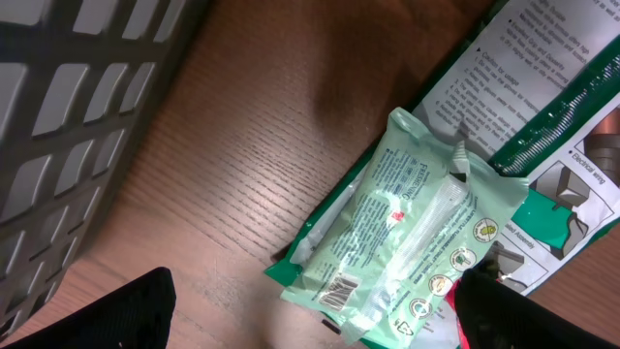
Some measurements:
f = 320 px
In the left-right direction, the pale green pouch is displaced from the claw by 5.7 cm to the right.
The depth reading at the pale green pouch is 16.3 cm.
